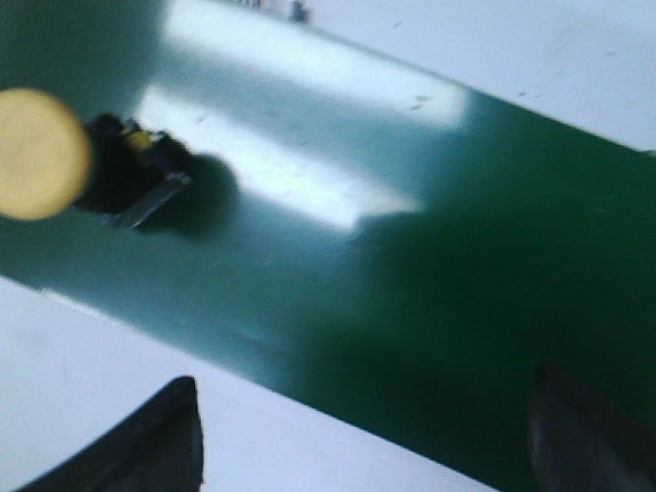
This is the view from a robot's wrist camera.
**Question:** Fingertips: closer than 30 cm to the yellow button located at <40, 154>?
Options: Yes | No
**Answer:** Yes

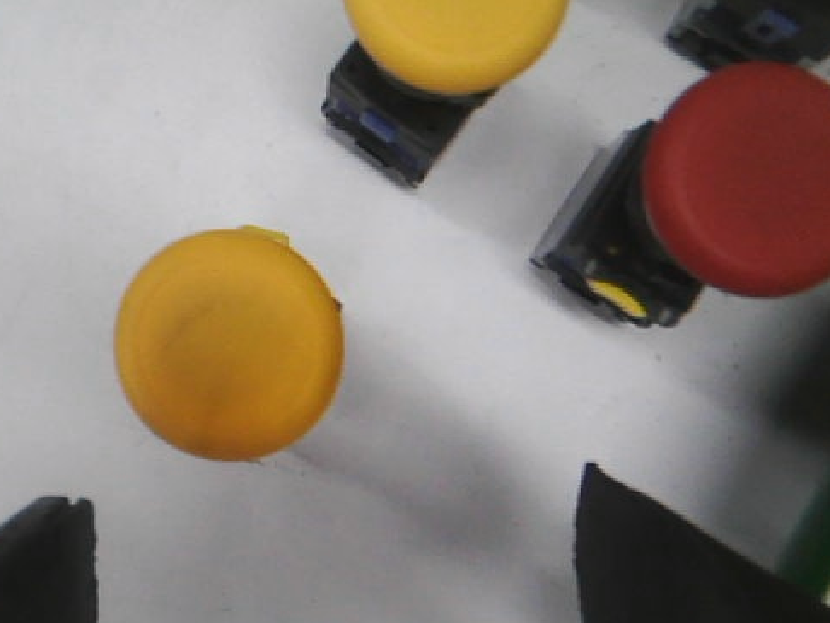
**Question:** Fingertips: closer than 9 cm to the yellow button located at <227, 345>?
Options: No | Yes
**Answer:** Yes

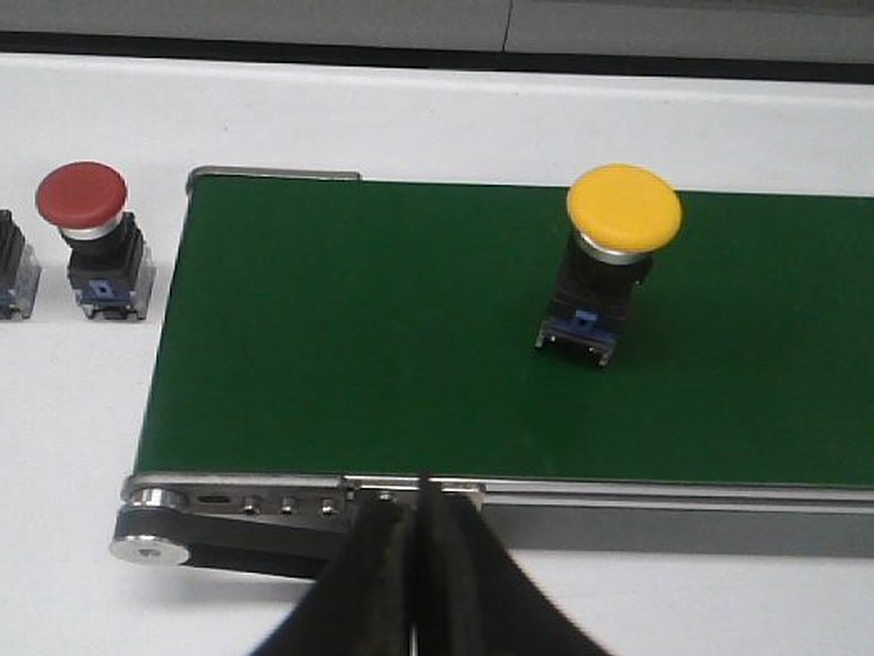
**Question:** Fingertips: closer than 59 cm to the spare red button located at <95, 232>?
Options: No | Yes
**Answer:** Yes

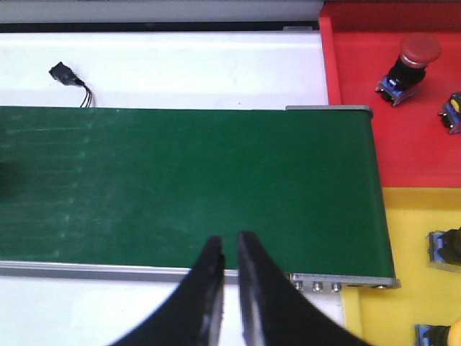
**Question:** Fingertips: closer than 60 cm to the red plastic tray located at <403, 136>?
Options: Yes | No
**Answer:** Yes

